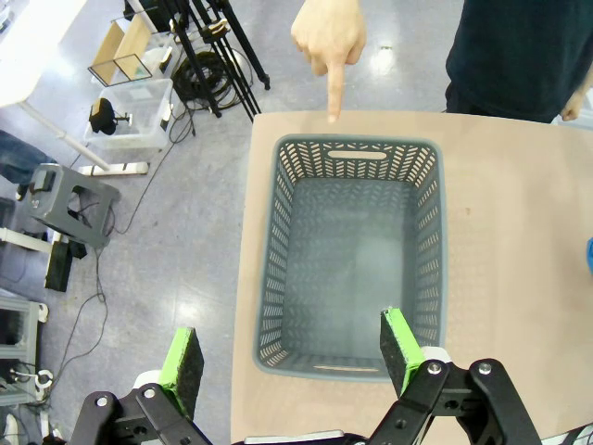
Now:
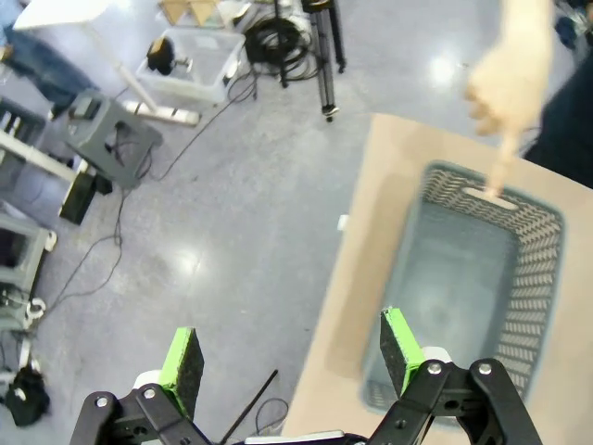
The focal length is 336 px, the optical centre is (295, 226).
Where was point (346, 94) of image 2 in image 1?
[275, 108]
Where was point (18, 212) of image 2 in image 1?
[9, 293]
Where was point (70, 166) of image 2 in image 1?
[45, 239]
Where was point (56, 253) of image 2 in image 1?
[50, 323]
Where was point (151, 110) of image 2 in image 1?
[104, 170]
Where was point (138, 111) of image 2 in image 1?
[93, 173]
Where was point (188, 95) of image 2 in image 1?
[134, 147]
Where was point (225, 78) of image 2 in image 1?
[163, 122]
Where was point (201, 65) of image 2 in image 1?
[140, 116]
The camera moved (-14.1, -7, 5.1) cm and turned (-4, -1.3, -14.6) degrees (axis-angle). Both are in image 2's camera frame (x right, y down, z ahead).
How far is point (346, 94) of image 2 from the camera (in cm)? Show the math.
In image 1: (275, 108)
Lens distortion: too large to triangulate
Estimated depth ≈ 151.5 cm
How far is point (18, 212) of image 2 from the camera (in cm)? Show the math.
In image 1: (9, 293)
Lens distortion: too large to triangulate
Estimated depth ≈ 149.8 cm
